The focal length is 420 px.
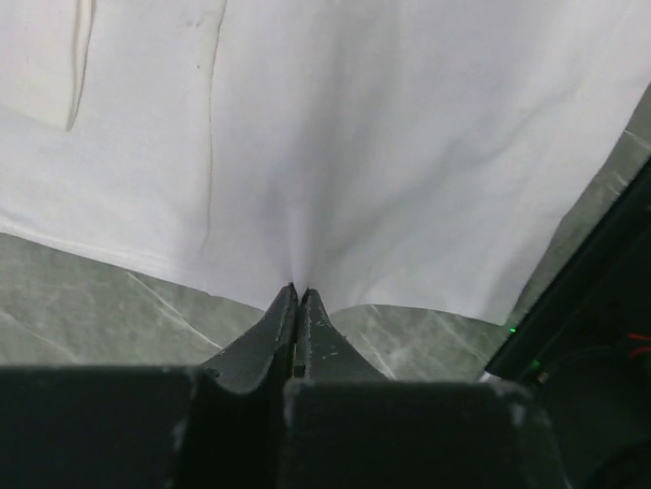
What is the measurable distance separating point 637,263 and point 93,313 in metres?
0.278

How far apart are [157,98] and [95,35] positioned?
33mm

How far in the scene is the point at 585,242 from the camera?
20.9cm

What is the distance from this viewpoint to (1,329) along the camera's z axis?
22.8 cm

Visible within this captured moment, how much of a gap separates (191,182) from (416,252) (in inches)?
4.50

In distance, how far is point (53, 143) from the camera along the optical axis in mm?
186

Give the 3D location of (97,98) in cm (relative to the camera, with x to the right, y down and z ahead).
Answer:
(-9.9, -6.4, 18.0)

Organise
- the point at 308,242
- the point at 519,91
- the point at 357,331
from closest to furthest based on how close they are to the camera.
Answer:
the point at 519,91, the point at 308,242, the point at 357,331

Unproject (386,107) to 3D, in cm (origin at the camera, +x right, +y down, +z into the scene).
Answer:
(2.6, -5.8, 17.9)

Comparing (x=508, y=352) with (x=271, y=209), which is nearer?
(x=271, y=209)

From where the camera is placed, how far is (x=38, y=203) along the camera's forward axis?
0.644 ft

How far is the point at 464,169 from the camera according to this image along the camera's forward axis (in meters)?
0.191

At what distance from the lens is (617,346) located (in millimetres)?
217

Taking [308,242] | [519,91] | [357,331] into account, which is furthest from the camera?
[357,331]

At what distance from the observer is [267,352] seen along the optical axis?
0.088m

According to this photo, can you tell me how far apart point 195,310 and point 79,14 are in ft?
0.469

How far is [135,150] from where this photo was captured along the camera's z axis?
18.9 centimetres

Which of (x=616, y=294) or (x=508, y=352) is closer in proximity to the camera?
(x=616, y=294)

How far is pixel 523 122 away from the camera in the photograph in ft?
0.597

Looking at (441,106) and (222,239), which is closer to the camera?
(441,106)

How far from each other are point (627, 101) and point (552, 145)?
0.033m

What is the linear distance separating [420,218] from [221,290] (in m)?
0.108

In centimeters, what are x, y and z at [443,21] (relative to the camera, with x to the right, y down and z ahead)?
(4.6, -8.7, 16.5)
